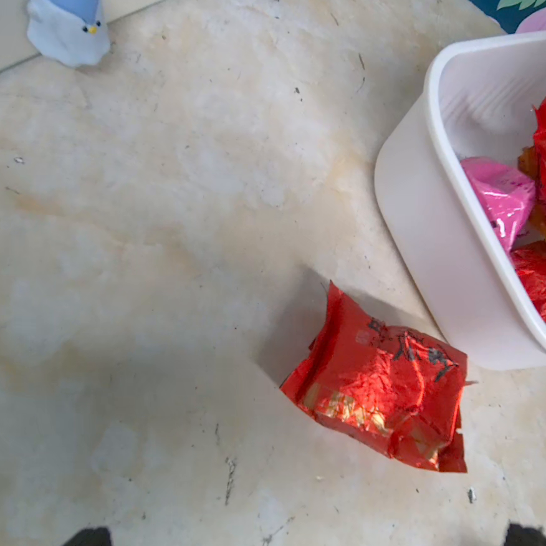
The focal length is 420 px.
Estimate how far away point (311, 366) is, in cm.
17.6
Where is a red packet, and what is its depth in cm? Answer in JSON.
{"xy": [379, 381], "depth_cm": 17.2}
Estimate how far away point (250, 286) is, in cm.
19.4
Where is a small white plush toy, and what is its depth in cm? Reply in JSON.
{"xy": [67, 30], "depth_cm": 15.4}
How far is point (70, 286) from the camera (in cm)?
16.1
